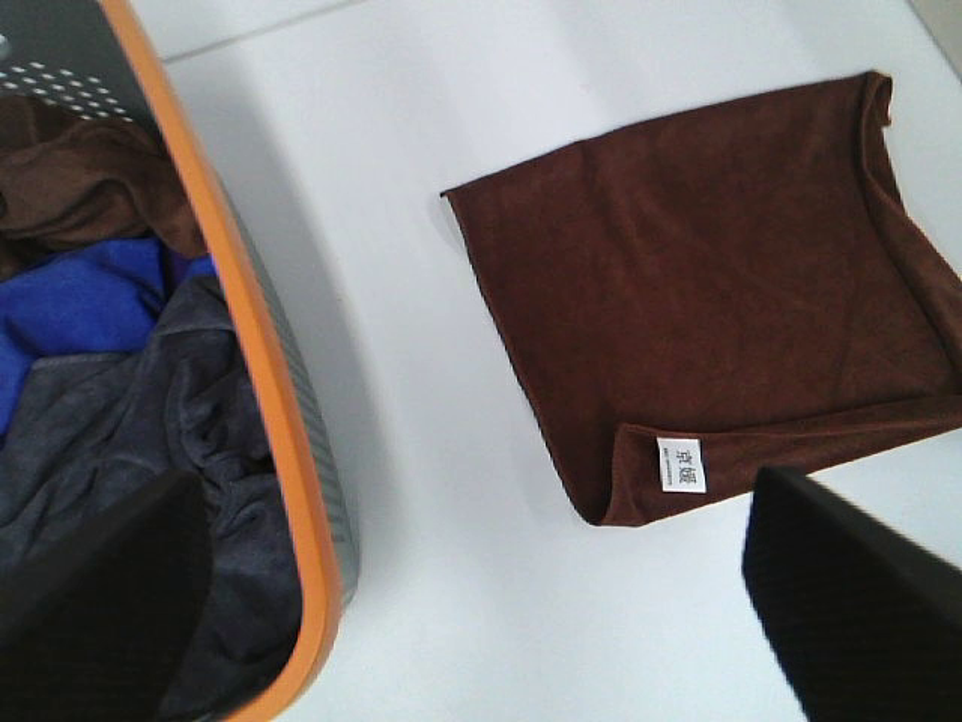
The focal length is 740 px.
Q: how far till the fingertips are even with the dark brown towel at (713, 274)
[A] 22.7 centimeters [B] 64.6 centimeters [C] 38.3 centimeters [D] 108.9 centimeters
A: [C]
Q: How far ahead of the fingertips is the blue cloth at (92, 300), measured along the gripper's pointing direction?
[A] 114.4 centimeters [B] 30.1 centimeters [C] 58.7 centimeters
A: [B]
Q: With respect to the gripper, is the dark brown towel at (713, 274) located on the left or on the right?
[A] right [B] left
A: [A]
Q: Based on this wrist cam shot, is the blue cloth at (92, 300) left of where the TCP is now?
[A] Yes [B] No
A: [A]
